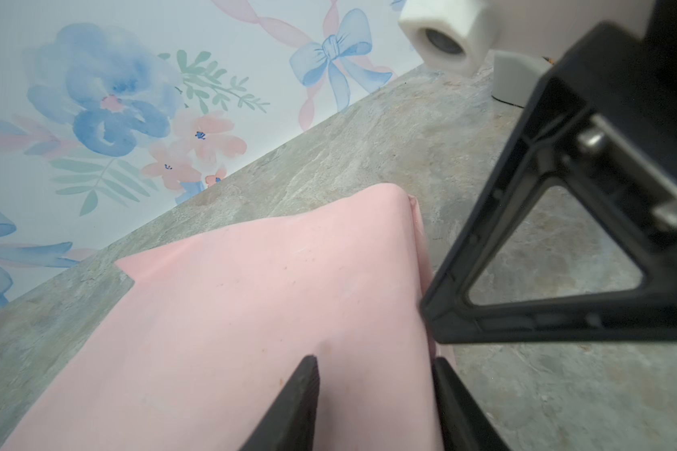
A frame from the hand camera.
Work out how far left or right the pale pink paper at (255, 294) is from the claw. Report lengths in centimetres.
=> left by 5.7 centimetres
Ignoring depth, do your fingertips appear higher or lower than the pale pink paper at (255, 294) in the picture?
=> lower
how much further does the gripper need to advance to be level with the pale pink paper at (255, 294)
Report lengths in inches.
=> 1.6 inches
